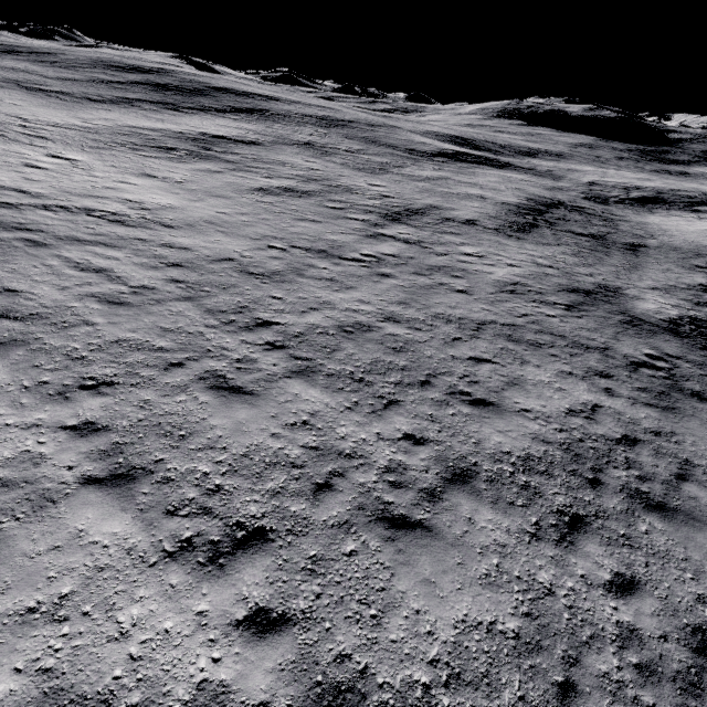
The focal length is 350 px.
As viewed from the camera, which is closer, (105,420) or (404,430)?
(105,420)

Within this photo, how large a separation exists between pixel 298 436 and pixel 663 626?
6.52m

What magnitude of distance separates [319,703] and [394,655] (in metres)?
1.02

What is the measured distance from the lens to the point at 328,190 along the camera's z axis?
2430 cm

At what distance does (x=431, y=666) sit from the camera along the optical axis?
174 inches

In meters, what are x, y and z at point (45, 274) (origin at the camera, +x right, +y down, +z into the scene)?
(-7.94, -2.04, 9.12)

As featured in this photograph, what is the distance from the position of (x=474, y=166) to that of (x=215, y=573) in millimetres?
49420

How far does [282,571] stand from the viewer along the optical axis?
16.0ft

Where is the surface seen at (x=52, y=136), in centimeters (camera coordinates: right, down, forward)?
(-1983, -1430, 2328)

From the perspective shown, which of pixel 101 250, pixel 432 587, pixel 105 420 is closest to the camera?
pixel 432 587

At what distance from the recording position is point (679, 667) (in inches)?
199

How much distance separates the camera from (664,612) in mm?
5629

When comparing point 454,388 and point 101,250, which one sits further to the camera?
point 101,250

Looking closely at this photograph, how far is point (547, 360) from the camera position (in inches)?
437

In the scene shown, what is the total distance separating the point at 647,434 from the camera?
911cm

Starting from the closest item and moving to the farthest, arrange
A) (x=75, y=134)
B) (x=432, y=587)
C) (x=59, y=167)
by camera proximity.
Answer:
(x=432, y=587) → (x=59, y=167) → (x=75, y=134)

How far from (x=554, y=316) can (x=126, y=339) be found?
14.2 metres

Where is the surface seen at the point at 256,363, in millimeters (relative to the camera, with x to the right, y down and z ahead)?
(-2249, 244, 8227)

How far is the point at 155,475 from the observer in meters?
5.50

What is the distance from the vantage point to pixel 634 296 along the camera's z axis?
17.3m

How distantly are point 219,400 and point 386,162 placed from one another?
3601 centimetres

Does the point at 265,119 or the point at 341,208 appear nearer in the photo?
the point at 341,208

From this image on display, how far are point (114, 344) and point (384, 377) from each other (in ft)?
20.1
